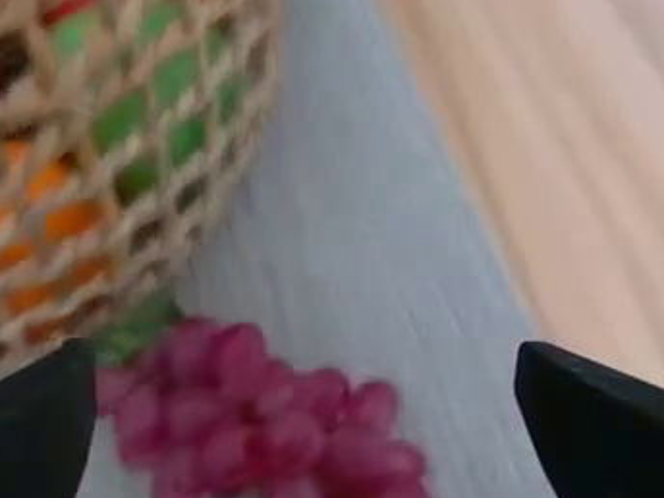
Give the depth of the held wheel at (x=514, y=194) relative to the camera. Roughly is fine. I can't find the held wheel in this picture.
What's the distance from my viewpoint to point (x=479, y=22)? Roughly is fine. approximately 320mm
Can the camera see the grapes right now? yes
